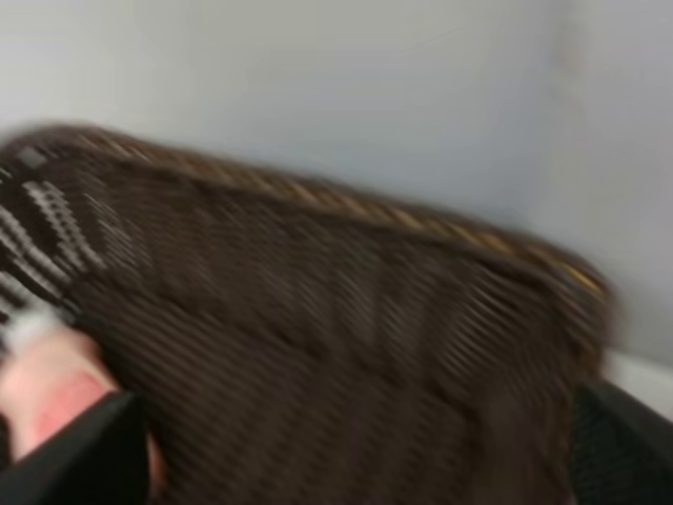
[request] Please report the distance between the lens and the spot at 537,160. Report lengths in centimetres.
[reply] 34.1 centimetres.
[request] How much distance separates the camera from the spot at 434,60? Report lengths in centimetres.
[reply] Maybe 31.8 centimetres.
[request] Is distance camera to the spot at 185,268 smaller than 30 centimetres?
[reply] no
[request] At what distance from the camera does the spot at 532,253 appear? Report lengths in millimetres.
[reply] I'd estimate 311 millimetres.
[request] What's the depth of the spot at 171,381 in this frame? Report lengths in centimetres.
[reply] The spot at 171,381 sits about 43.4 centimetres away.
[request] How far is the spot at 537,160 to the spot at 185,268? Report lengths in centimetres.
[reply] Looks like 24.6 centimetres.
